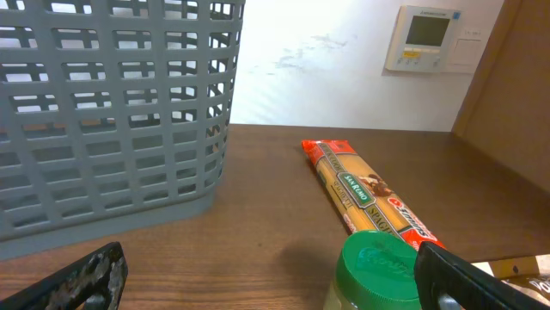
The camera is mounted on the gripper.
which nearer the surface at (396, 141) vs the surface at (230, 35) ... the surface at (230, 35)
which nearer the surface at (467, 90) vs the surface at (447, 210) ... the surface at (447, 210)
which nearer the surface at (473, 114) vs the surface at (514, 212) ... the surface at (514, 212)
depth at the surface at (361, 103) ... 63.9 centimetres
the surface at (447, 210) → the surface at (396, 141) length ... 23.4 centimetres
